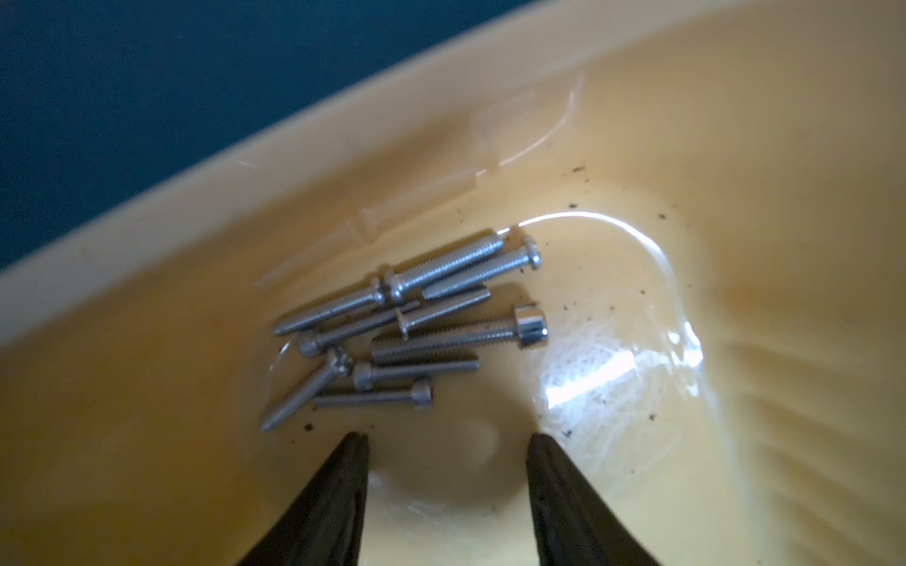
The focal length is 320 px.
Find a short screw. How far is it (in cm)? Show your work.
Position in the image: (338, 366)
Endpoints: (273, 428), (347, 353)
Size in the image = sqrt((347 - 273)**2 + (428 - 353)**2) = 105 px
Actual size ~ 3.1 cm
Distance from the camera = focal length * actual size / size in the image = 320 * 3.1 / 105 = 9.4 cm
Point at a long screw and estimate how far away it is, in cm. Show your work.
Position in the image: (410, 319)
Endpoints: (398, 326), (472, 289)
Size in the image = sqrt((472 - 398)**2 + (326 - 289)**2) = 83 px
Actual size ~ 2.2 cm
Distance from the camera = focal length * actual size / size in the image = 320 * 2.2 / 83 = 8.5 cm
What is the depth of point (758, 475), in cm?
9.2
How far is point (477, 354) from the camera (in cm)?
9.1
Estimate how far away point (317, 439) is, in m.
0.094
